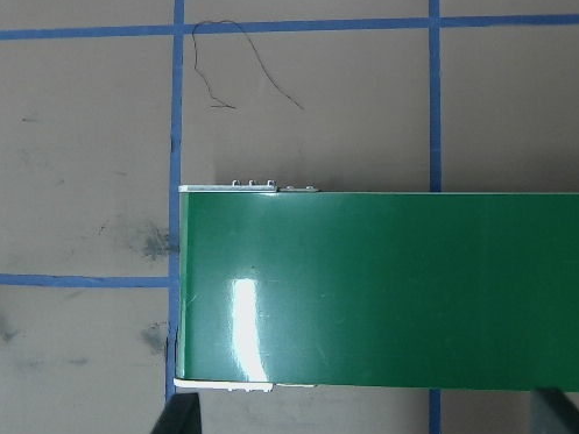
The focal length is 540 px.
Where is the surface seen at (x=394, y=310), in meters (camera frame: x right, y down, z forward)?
(0.081, 0.072, 0.414)

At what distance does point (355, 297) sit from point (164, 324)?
19.8 centimetres

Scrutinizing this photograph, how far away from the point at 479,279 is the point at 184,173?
0.283 meters

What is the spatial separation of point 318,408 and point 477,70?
1.117ft

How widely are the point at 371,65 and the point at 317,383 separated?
28.5 centimetres

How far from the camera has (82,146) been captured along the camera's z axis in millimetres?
533

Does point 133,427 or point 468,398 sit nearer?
point 468,398

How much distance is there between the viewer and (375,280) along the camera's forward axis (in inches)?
16.41

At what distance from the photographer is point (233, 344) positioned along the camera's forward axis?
430 mm

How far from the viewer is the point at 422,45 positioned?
19.23 inches

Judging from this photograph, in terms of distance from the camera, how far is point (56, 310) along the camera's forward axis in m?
0.531

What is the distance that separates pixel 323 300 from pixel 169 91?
0.254 m

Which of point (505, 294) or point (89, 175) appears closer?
point (505, 294)

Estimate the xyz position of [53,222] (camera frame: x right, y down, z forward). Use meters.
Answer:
(-0.228, 0.005, 0.535)

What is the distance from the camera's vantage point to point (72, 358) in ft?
1.729

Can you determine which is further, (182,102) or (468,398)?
(182,102)

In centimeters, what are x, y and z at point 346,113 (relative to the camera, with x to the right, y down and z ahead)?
(5.3, -9.6, 49.7)

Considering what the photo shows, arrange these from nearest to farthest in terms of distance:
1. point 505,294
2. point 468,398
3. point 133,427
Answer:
point 505,294 → point 468,398 → point 133,427

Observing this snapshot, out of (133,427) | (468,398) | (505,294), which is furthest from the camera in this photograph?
(133,427)

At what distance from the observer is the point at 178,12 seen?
523mm

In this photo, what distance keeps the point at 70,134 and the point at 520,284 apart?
16.96 inches

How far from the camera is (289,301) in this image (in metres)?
0.425

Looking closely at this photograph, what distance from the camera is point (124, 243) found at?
0.523 m
